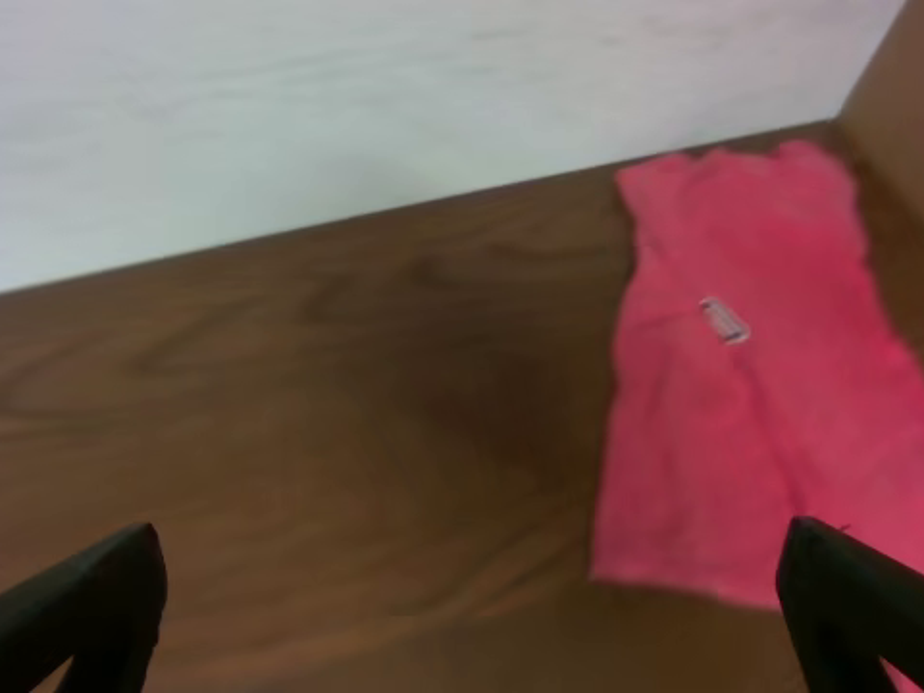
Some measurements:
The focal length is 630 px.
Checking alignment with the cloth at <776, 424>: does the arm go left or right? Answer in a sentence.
In this image, the cloth at <776, 424> sits on the gripper's right.

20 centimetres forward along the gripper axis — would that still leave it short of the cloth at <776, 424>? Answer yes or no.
Yes

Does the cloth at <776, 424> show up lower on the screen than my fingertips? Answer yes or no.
No.

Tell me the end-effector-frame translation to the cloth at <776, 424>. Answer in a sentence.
The fingertips will meet the cloth at <776, 424> after a gripper-frame move of 22.4 centimetres right, 17.0 centimetres down and 31.7 centimetres forward.

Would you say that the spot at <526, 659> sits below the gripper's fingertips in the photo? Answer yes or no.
Yes.

